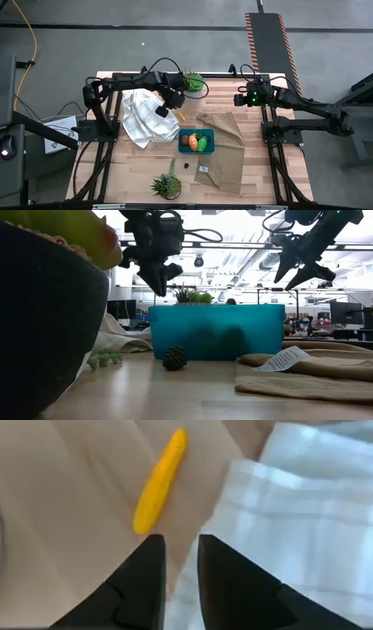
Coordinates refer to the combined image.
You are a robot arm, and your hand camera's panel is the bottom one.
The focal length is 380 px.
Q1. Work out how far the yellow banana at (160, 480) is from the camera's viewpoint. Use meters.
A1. about 0.217 m

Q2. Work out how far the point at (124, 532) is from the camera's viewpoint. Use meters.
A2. about 0.233 m

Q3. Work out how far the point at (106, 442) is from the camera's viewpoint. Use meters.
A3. about 0.227 m

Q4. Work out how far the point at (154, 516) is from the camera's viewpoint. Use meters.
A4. about 0.222 m

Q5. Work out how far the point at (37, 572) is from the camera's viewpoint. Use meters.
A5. about 0.234 m

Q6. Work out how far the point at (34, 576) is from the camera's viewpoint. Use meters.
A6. about 0.234 m

